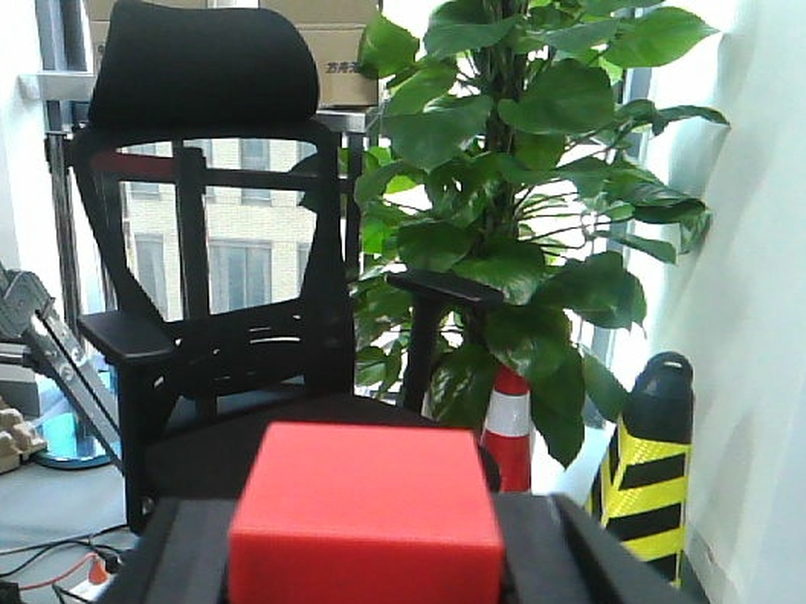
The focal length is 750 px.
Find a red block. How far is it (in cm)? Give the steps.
Location: (365, 545)
Endpoints: (229, 577), (499, 577)
Size in pixels = 499 - 229 = 270 px
True size ≈ 2.9 cm
Distance = focal length * true size / size in pixels = 750 * 2.9 / 270 = 8.1 cm
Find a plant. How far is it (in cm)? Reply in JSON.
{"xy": [504, 121], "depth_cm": 138.7}
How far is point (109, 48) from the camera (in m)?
1.113
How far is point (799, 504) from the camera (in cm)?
120.2
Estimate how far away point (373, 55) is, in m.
1.538
